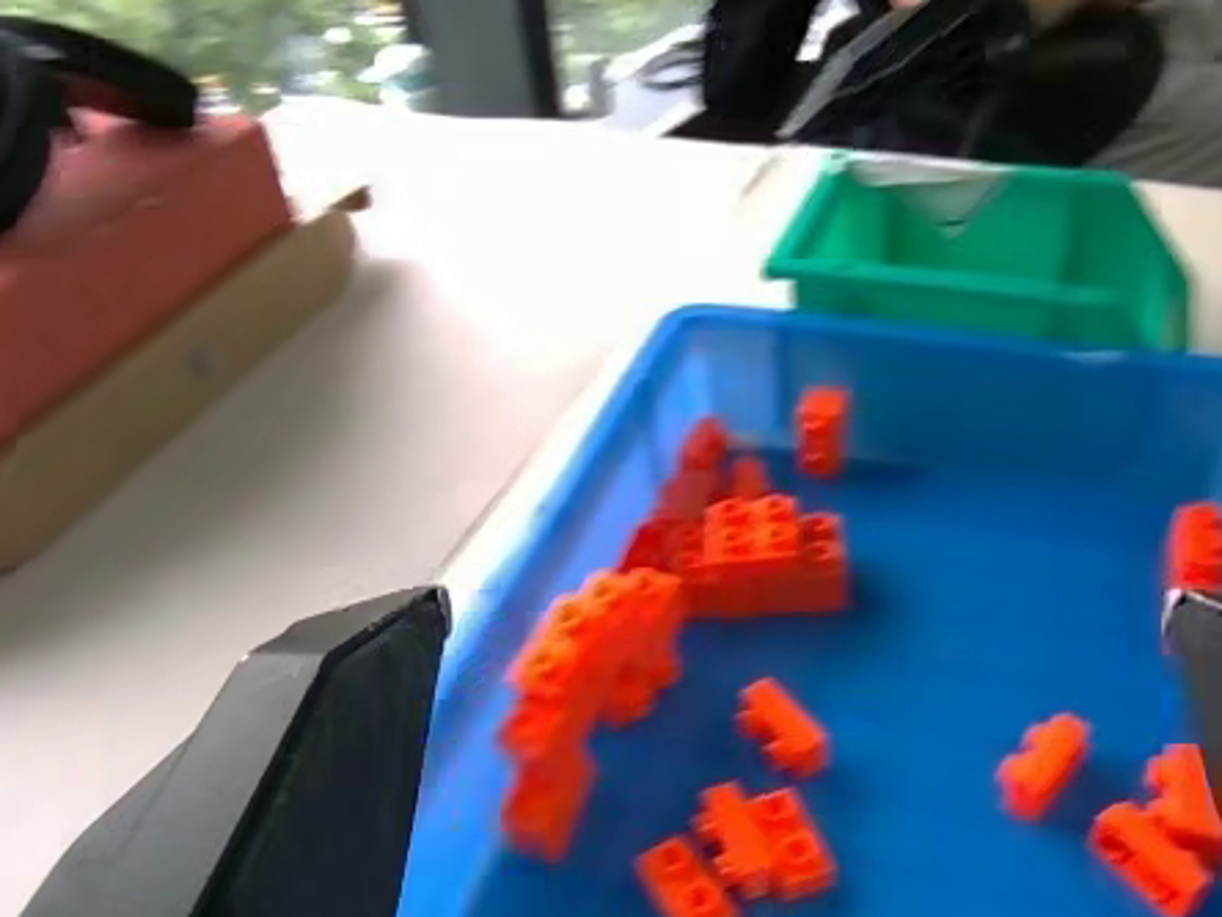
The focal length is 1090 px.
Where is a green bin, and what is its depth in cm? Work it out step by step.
Pixel: (1036, 251)
Edges: (786, 231), (1178, 265)
Size in the image = √((1178 - 786)² + (265 - 231)²) = 393 px
Real size ≈ 16.7 cm
Depth = focal length · real size / size in the image = 1090 · 16.7 / 393 = 46.3 cm
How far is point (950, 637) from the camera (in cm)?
36.8
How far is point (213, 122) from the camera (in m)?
0.504
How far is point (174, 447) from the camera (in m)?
0.498
